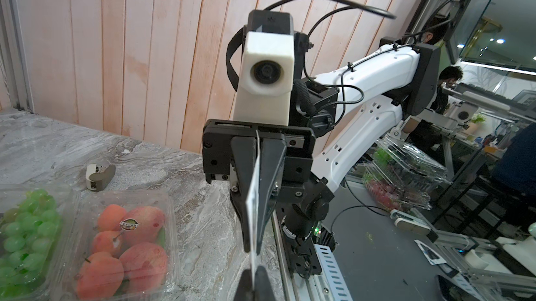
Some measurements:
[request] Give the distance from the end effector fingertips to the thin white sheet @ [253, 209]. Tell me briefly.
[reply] Distance is 3.1 centimetres.
